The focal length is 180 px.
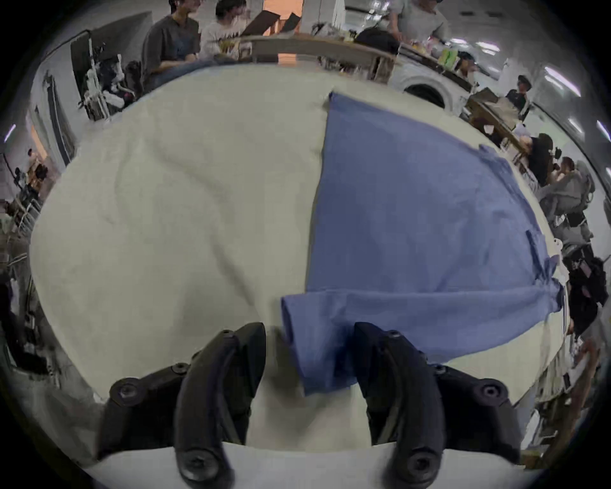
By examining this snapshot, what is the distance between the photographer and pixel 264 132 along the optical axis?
15.5cm

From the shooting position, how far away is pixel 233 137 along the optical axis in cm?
14.9

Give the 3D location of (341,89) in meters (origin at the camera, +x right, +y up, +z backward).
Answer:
(0.064, 0.282, -0.244)

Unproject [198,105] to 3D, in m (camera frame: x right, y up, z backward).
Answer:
(-0.158, 0.206, -0.183)

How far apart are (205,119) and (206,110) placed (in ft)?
0.103

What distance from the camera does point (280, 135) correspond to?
0.513 ft

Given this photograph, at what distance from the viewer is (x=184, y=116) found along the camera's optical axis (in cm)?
16.8

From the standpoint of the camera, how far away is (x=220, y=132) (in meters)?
0.152

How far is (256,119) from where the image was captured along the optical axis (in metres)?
0.165

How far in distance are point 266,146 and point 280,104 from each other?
0.096 m

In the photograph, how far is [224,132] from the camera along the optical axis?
152 millimetres

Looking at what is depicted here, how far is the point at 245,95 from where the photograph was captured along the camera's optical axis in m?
0.198

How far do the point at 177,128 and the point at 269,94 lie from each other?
13.8cm

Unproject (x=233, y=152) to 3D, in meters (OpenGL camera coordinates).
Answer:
(-0.066, 0.085, -0.143)

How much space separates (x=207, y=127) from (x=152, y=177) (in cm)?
8.2

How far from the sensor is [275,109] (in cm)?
17.9
